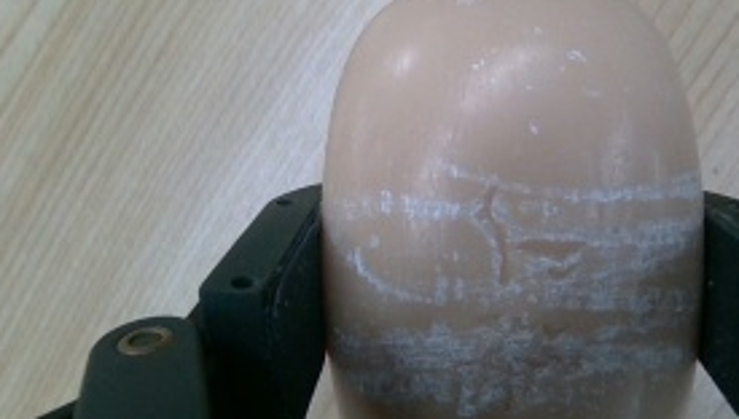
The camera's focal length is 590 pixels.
Question: Which one is closer up, the surface at x=296, y=213 or the beige soap bar near x=509, y=167? Format: JSON
Answer: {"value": "beige soap bar near x=509, y=167"}

Question: Tell me: the surface at x=186, y=20 or the surface at x=307, y=342, which is nearer the camera? Format: JSON
Answer: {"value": "surface at x=307, y=342"}

Question: In this picture, how far from the camera is the surface at x=348, y=296 in cm? A rough figure will do. Format: JSON
Answer: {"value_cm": 8}

Question: How far is the surface at x=442, y=57 from me, looking through this camera in cm? A rough figure will do. Format: JSON
Answer: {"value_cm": 7}

Question: How far from the camera would you say the surface at x=503, y=116 is in cm? A rough figure will do. Format: JSON
Answer: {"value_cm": 7}

Question: What's the distance to the surface at x=619, y=363 from the camera position in cm? A rough figure will do. Format: JSON
Answer: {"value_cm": 7}

Question: Estimate the distance that separates the surface at x=307, y=342 and the beige soap bar near x=509, y=167. (in cm) A rough figure will do. Format: JSON
Answer: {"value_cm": 4}

